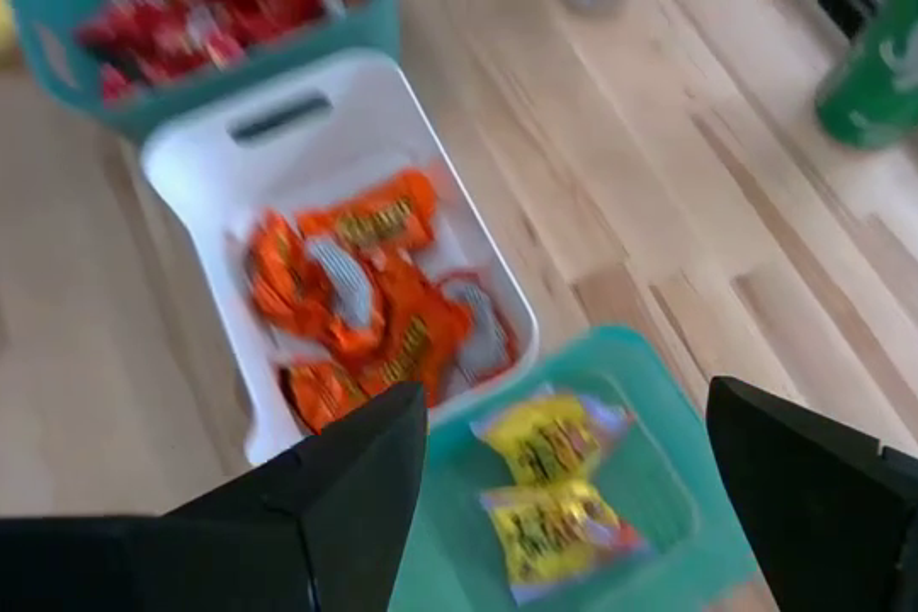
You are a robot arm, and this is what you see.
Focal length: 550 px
To reach the translucent teal plastic tray at (x=657, y=478), the light teal bin at (x=53, y=67) would have to move horizontally in the image, toward the right.
The way the yellow candy packet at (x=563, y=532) must go, vertically in the frame, to land at the light teal bin at (x=53, y=67) is up.
To place the yellow candy packet at the light teal bin at (x=53, y=67), the robot would have to move it horizontally to the left in the image.
The light teal bin at (x=53, y=67) is the target; the vertical direction the translucent teal plastic tray at (x=657, y=478) needs to travel in the image is up.
